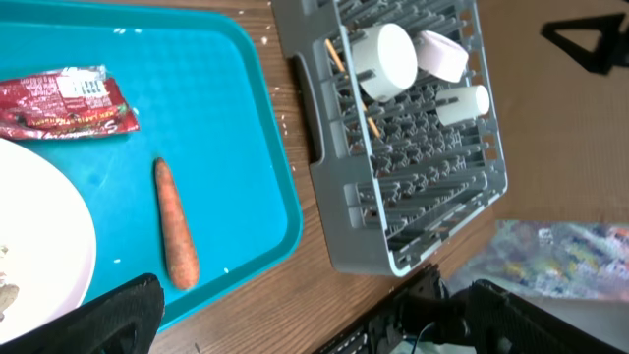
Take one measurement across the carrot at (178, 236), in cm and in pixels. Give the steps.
Real size ~ 11.8 cm
Opposite edges: (169, 170), (186, 289)
Size in pixels = sqrt((186 - 169)**2 + (289 - 170)**2) = 120 px
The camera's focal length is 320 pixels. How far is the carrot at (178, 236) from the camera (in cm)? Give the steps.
Depth = focal length * real size / size in pixels = 320 * 11.8 / 120 = 31.5 cm
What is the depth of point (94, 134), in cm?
26.5
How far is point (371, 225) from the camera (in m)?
0.42
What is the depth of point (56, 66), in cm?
27.2
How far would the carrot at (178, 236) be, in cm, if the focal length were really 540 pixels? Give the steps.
Depth = focal length * real size / size in pixels = 540 * 11.8 / 120 = 53.1 cm
